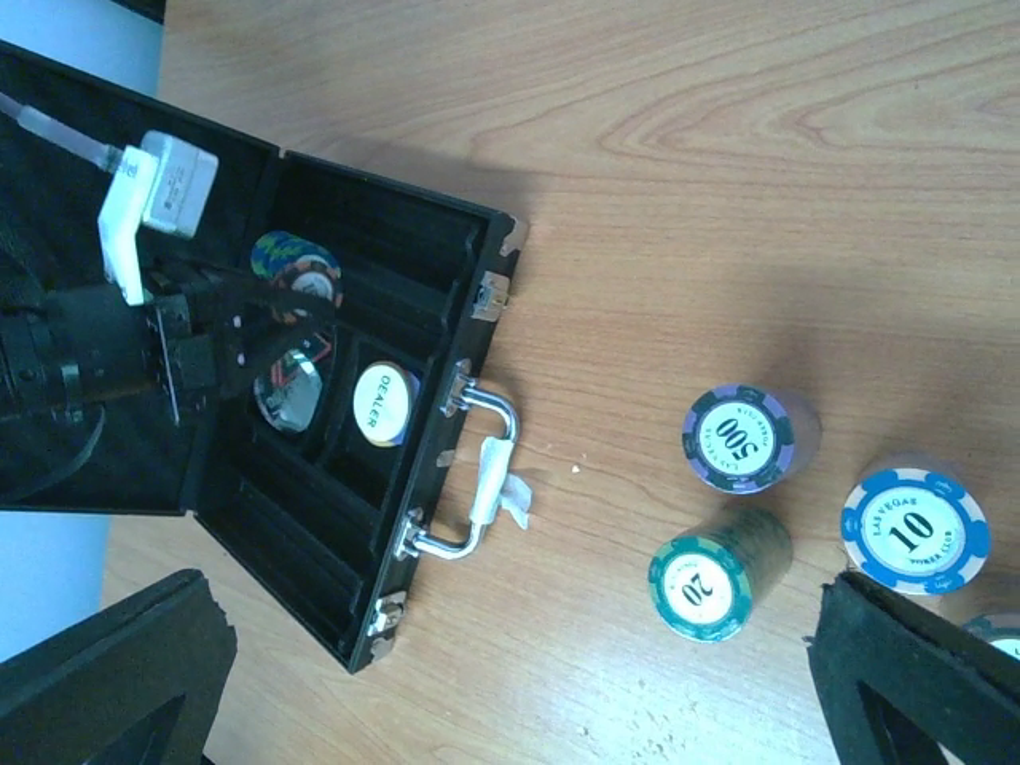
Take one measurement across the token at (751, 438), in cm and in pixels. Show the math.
True size ≈ 3.8 cm
Opposite edges: (751, 386), (751, 493)
Apparent size = 493 - 386 = 107 px
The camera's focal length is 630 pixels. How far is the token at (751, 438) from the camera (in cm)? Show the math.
Depth = focal length * true size / apparent size = 630 * 3.8 / 107 = 22.4 cm
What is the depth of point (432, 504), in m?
0.390
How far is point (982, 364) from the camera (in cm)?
24.1
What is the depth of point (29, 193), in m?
0.386
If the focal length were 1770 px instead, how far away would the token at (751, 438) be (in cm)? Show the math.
Depth = focal length * true size / apparent size = 1770 * 3.8 / 107 = 62.9 cm
